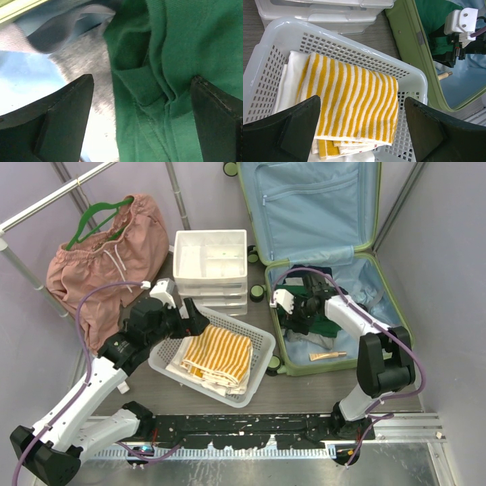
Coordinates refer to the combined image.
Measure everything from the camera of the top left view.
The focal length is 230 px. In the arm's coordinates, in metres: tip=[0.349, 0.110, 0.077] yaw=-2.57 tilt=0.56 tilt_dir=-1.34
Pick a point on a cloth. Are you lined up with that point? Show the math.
Cloth: at (142, 79)
Going straight down, the gripper lands at: (140, 79)
Error right in the image ≈ -0.002 m
Error up in the image ≈ 0.008 m
Image right, in the arm's axes = (cos(yaw), sin(yaw)) = (cos(-2.57), sin(-2.57)) = (-0.841, -0.541)
Image up, in the arm's axes = (-sin(yaw), cos(yaw)) = (0.541, -0.841)
Move = error right * image right + error up * image up = -0.002 * (-0.841, -0.541) + 0.008 * (0.541, -0.841) = (0.006, -0.006) m
Goal = tip + move = (0.349, 0.110) + (0.006, -0.006) = (0.355, 0.104) m
Length of the move = sqrt(0.006^2 + (-0.006)^2) = 0.008 m
Lined up (within 0.02 m)? 0.008 < 0.02, so yes
